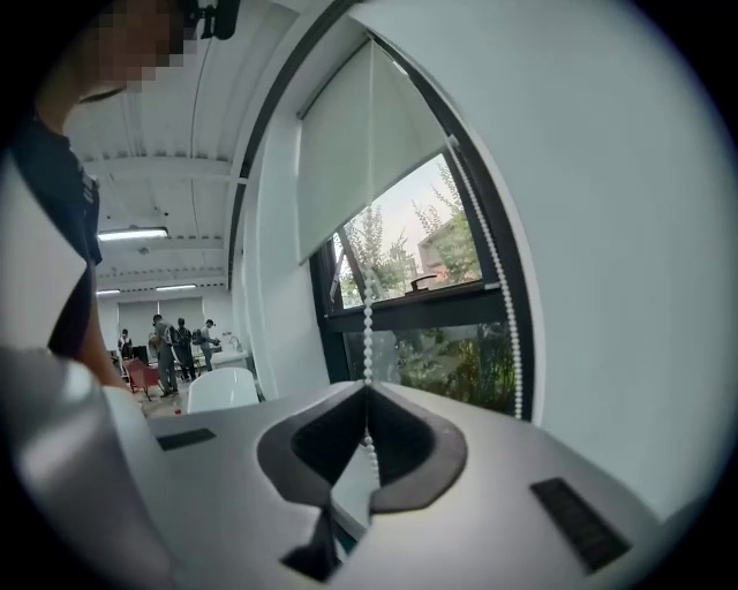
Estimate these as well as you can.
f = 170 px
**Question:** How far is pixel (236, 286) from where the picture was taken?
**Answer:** 275 centimeters

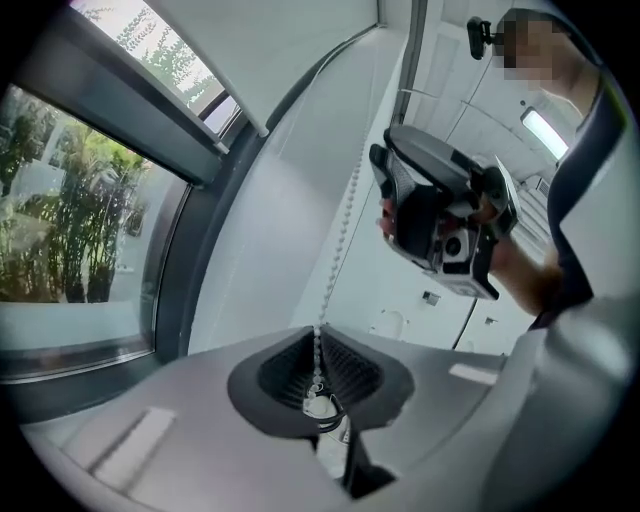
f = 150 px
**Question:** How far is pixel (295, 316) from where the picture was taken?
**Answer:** 25 centimeters

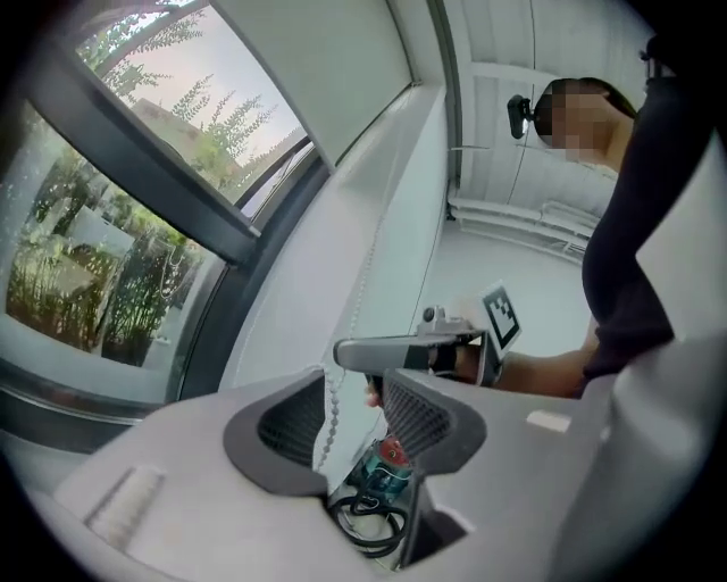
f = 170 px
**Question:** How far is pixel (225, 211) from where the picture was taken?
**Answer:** 28 centimeters

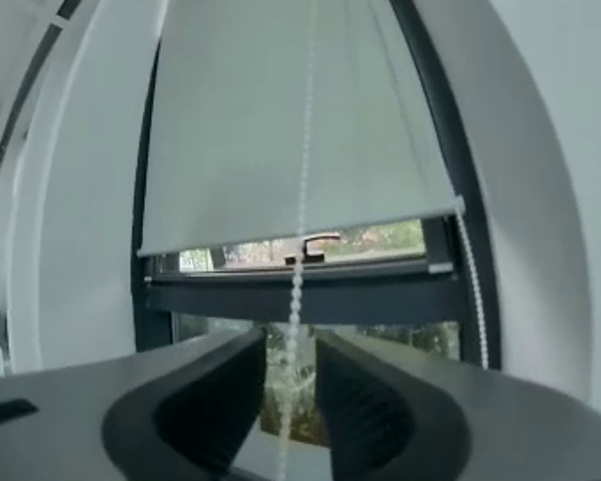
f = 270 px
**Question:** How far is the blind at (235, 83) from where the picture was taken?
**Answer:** 50 centimeters

